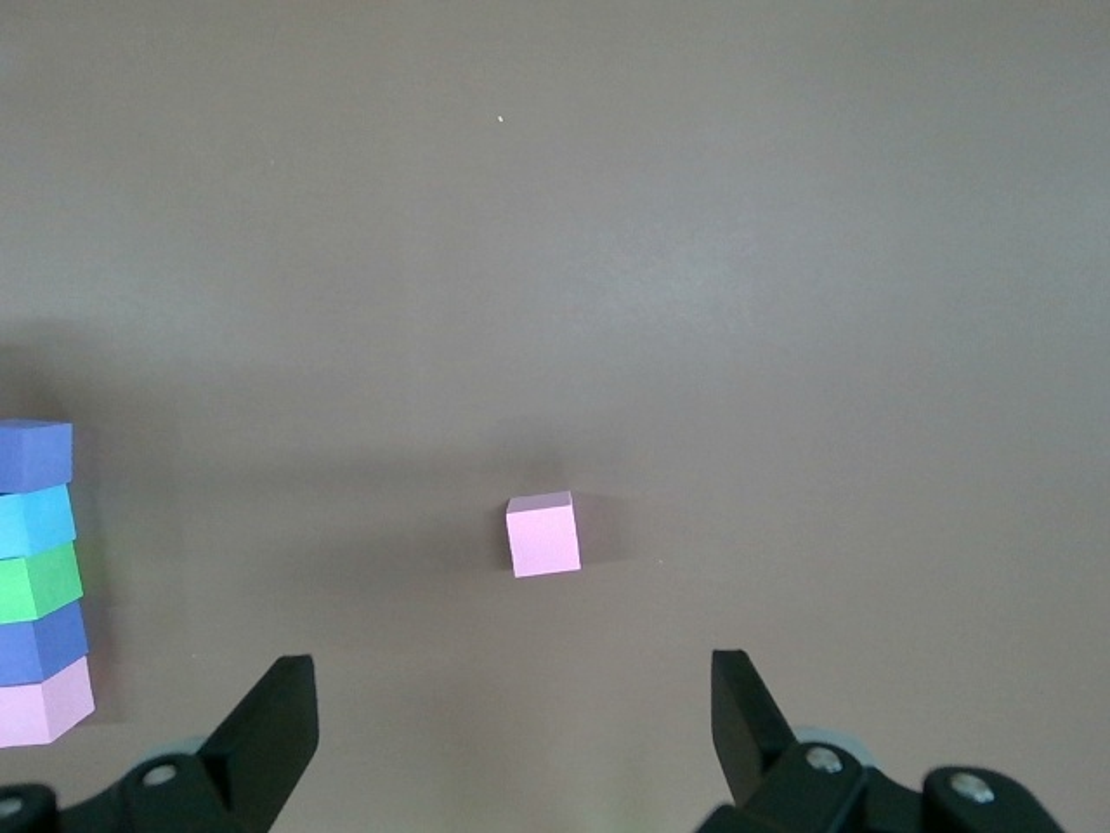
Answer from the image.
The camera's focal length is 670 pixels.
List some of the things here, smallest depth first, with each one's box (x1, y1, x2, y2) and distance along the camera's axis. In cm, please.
1. pink cube: [506, 491, 581, 578], 60.5 cm
2. green cube: [0, 543, 83, 625], 62.0 cm
3. blue cube: [0, 420, 73, 493], 62.1 cm
4. light blue cube: [0, 486, 76, 559], 62.3 cm
5. blue cube: [0, 600, 88, 685], 62.7 cm
6. pink cube: [0, 658, 94, 748], 63.3 cm

